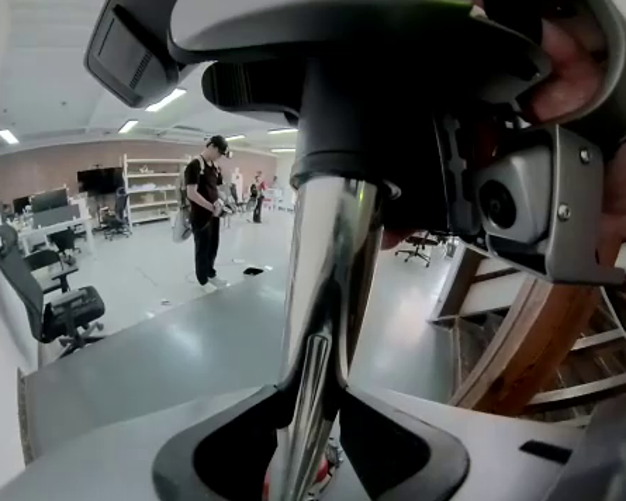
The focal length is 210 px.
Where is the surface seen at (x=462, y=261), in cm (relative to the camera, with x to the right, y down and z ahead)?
(131.3, 5.9, 167.0)

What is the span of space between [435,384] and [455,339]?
1.888ft

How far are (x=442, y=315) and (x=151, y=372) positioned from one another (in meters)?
2.408

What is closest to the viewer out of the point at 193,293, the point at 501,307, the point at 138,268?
the point at 501,307

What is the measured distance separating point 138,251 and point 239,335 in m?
3.569

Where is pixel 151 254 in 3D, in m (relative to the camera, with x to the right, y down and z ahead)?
(-2.948, -0.019, 3.332)

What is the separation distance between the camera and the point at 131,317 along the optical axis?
5.411 ft

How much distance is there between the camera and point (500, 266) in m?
1.476

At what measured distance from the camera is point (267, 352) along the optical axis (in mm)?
1258

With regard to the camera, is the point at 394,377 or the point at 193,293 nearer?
the point at 394,377

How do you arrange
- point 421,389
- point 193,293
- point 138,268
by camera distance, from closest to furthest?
point 421,389 < point 193,293 < point 138,268

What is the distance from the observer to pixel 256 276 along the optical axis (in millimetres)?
2387

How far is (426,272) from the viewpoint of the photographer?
3.340 metres

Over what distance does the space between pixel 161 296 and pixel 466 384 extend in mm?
2769

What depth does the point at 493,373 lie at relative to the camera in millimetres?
457

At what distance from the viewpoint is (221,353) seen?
3.882 feet

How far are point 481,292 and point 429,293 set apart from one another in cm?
99.0

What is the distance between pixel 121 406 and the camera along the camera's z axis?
26.34 inches

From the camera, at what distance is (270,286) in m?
2.185

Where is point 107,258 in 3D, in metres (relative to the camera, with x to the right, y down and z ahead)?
(-3.729, 0.006, 2.959)

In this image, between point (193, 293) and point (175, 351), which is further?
point (193, 293)

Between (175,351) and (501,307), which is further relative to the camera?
(501,307)

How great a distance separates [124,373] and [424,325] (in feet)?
7.913
